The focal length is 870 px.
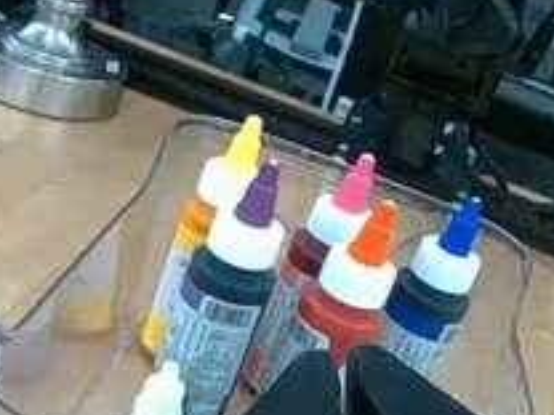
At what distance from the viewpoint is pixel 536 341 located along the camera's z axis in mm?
573

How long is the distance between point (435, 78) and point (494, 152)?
1.091 ft

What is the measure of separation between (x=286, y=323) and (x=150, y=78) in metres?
0.440

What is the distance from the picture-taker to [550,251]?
74.9 centimetres

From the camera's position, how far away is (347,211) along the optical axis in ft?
1.246

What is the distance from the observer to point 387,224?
343mm

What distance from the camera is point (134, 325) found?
0.424 meters

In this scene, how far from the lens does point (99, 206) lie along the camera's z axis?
21.04 inches

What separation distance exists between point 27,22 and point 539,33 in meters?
0.381

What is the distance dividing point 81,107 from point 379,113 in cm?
25.7

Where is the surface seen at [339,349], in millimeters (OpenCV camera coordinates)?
(25, 57, 346)

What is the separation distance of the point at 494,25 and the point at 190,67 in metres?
0.366

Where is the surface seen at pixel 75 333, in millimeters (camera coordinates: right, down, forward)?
(-95, 60, 401)

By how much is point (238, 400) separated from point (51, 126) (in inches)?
12.03

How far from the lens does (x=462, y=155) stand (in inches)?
29.29

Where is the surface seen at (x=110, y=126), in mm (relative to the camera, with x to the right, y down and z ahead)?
(-129, -62, 665)

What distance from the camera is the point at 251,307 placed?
0.341 metres

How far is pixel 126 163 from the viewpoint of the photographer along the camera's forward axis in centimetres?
61.0
